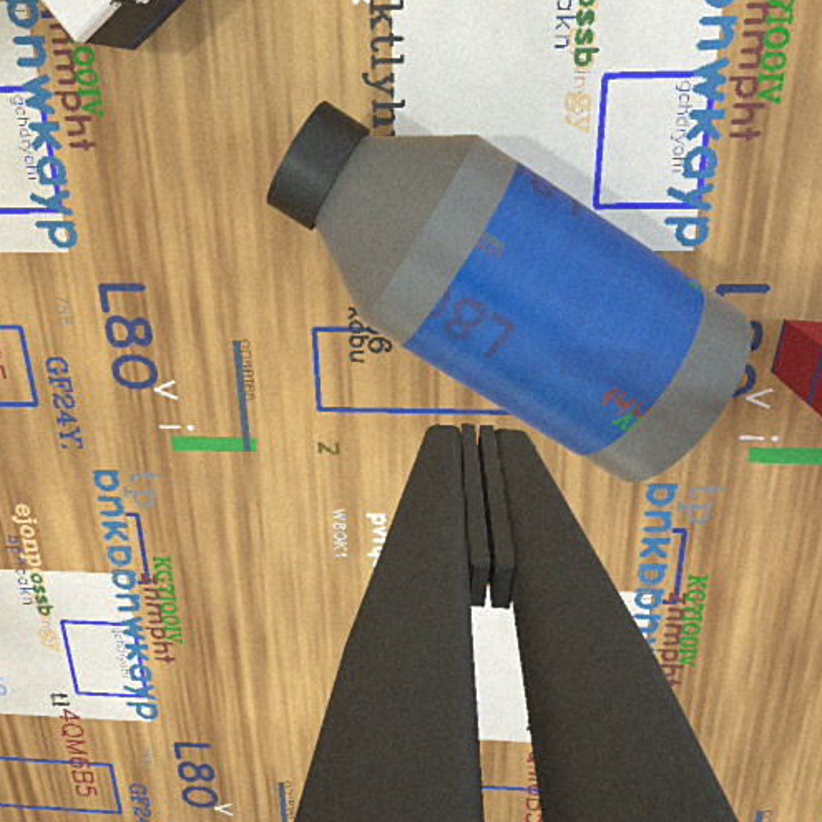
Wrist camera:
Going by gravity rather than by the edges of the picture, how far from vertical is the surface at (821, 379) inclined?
0 degrees
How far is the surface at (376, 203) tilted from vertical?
56 degrees
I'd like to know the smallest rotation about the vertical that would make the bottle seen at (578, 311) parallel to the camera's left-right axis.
32 degrees
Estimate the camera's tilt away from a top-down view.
23 degrees
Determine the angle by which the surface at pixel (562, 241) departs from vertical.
47 degrees
